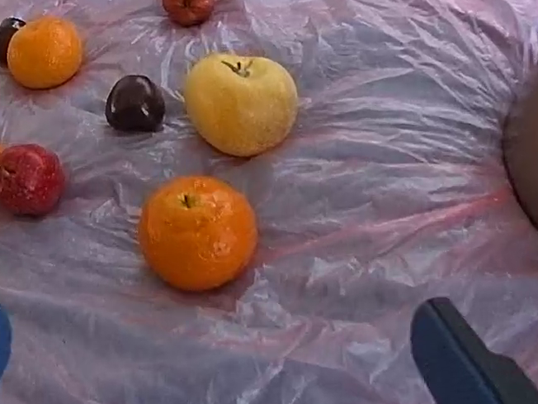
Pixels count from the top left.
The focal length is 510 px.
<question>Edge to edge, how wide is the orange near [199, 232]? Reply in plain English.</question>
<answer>The orange near [199, 232] has a width of 4.6 cm.</answer>
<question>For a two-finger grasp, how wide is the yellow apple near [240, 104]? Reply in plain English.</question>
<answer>A grasp on the yellow apple near [240, 104] requires a jaw opening of about 5.4 cm.</answer>
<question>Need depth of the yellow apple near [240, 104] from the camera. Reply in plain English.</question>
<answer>Along the camera's viewing axis, the yellow apple near [240, 104] is 22.3 cm out.</answer>
